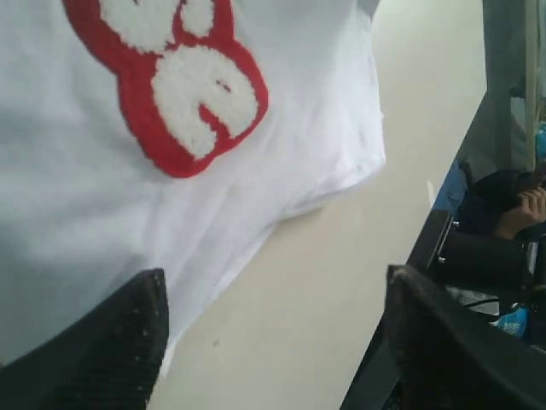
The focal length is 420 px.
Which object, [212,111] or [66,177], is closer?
[66,177]

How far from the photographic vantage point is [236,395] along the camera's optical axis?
0.849 feet

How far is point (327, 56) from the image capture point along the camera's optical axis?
0.276m

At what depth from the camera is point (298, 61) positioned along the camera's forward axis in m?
0.251

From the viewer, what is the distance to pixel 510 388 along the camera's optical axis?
6.2 cm

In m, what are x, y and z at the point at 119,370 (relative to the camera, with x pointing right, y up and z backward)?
(-0.031, -0.038, -0.087)

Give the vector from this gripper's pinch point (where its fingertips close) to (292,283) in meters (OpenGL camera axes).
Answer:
(0.013, -0.038, -0.184)

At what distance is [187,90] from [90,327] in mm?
122

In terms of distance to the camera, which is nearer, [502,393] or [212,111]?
[502,393]

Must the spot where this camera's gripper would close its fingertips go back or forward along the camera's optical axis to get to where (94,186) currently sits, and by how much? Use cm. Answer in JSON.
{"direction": "forward", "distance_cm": 4.6}

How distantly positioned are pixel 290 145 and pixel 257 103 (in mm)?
40

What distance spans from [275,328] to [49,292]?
165 mm

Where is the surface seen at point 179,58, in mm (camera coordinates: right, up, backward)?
(-39, 55, -180)

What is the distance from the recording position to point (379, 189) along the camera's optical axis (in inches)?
16.68

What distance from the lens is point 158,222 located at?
0.188 metres

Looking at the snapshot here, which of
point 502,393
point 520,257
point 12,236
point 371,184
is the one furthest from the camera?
point 520,257

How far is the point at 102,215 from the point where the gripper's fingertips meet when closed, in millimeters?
88

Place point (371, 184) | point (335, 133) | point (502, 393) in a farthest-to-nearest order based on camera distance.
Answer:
1. point (371, 184)
2. point (335, 133)
3. point (502, 393)

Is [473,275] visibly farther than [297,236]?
Yes

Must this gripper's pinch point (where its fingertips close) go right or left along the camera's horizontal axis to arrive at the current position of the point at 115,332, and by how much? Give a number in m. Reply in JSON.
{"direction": "left", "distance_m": 0.033}

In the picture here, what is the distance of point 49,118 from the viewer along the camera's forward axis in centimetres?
14.9

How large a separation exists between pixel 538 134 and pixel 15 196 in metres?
1.956

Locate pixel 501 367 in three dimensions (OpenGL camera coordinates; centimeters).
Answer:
(3.7, -2.9, -6.8)

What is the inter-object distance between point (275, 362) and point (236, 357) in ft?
0.149

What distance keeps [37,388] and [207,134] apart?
143mm

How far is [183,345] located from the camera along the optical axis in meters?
0.222

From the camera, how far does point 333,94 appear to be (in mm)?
283
